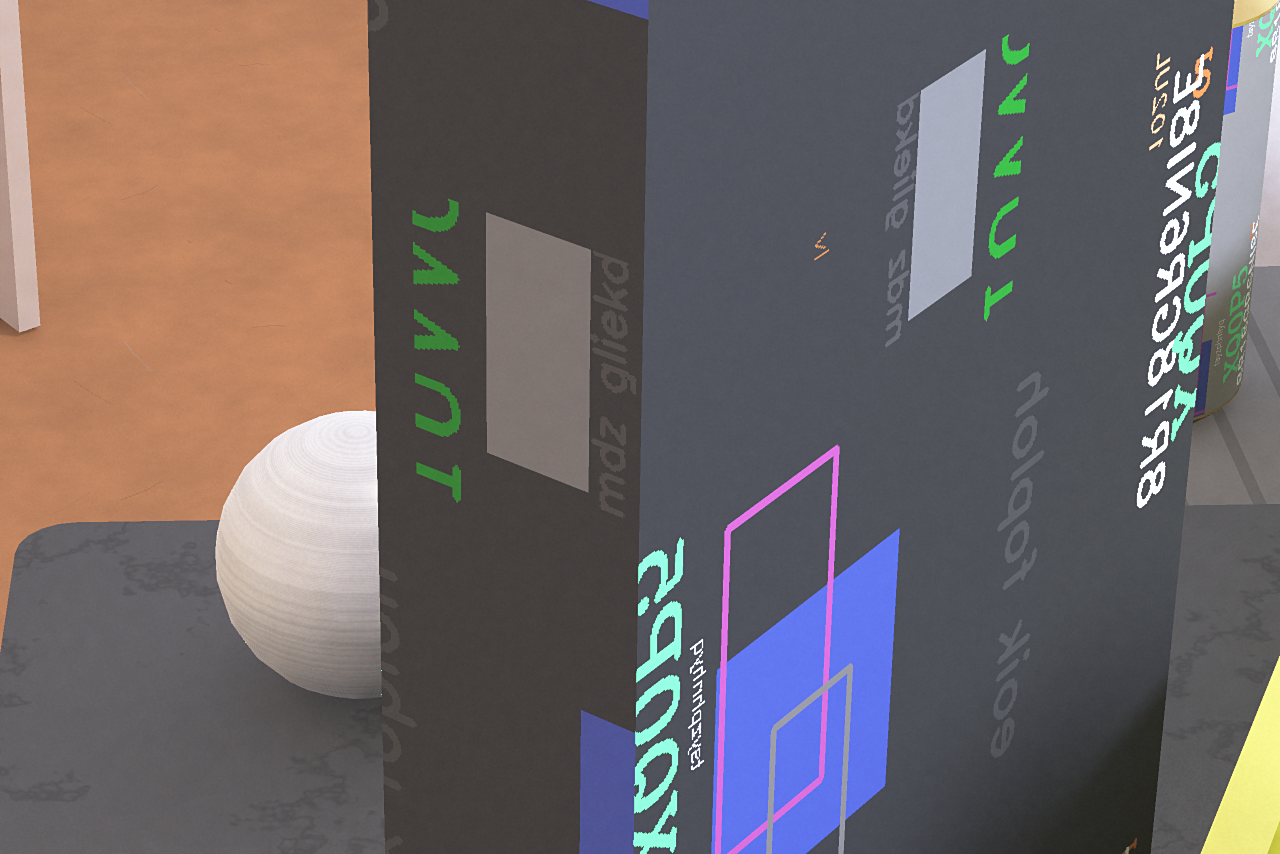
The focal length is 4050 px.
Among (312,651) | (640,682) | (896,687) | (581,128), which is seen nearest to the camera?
(581,128)

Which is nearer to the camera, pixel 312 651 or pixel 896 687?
pixel 896 687

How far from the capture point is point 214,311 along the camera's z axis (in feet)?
7.772

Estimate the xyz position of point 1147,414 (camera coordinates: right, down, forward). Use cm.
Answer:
(10.0, -0.2, 80.0)

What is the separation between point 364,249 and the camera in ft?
7.998

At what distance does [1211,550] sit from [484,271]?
0.405 metres

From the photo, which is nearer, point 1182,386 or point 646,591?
point 646,591

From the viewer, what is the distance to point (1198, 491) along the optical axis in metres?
1.040

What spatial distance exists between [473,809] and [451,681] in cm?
2.5

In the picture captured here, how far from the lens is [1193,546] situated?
39.85 inches

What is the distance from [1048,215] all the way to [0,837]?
0.301 m

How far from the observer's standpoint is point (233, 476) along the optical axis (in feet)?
7.251

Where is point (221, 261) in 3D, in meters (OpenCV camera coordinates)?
(-0.250, -0.099, 2.422)

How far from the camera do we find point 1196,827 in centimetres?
91.0

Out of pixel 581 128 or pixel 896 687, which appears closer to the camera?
pixel 581 128

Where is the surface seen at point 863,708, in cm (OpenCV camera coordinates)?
(4.1, 5.1, 73.7)

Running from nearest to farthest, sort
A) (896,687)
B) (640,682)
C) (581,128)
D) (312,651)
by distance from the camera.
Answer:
(581,128) → (640,682) → (896,687) → (312,651)

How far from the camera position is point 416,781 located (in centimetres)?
70.8

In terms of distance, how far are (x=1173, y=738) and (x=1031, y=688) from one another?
15.3cm

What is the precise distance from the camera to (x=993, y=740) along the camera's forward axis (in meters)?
0.789

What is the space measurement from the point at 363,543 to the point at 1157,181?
8.81 inches

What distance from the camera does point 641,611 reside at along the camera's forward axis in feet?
2.159

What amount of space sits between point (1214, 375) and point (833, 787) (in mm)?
352
